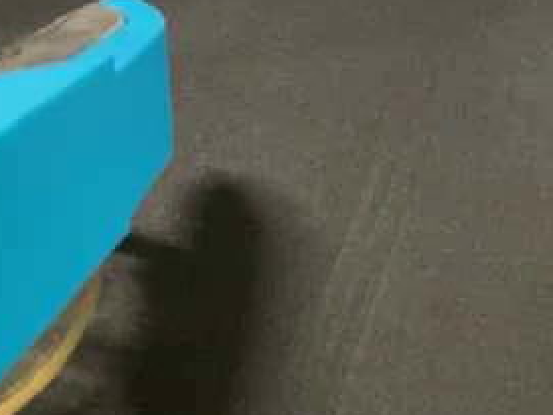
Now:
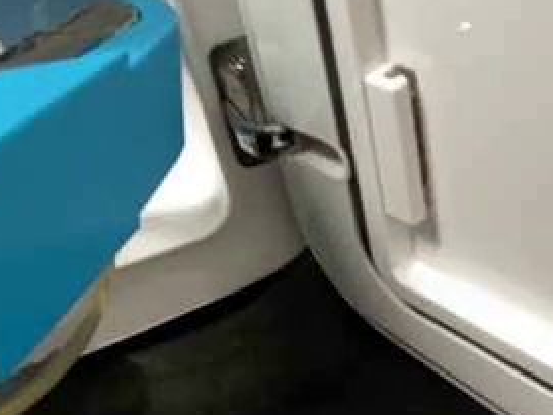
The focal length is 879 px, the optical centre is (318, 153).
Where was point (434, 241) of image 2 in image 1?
out of view
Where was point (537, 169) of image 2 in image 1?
out of view
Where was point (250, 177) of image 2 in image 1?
out of view
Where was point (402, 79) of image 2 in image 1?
out of view
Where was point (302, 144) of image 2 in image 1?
out of view
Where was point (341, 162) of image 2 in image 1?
out of view
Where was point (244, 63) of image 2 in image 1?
out of view
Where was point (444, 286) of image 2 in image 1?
out of view
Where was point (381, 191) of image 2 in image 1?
out of view
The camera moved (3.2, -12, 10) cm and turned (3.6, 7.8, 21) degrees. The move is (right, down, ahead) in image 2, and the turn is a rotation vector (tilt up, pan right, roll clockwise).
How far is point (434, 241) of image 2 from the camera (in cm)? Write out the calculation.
In image 1: out of view, so can't triangulate
Depth: about 18.4 cm
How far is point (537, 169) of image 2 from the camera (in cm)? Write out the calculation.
In image 1: out of view, so can't triangulate
Depth: about 15.0 cm
